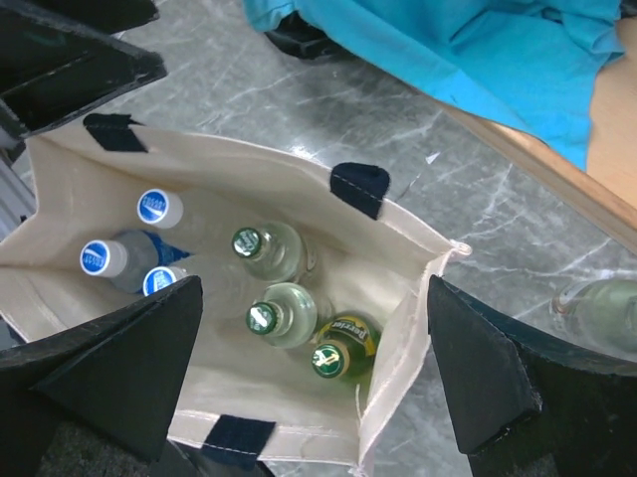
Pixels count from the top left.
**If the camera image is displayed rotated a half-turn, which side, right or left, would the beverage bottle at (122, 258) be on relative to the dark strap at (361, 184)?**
right

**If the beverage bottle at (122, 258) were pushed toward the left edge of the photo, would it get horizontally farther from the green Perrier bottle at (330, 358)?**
yes

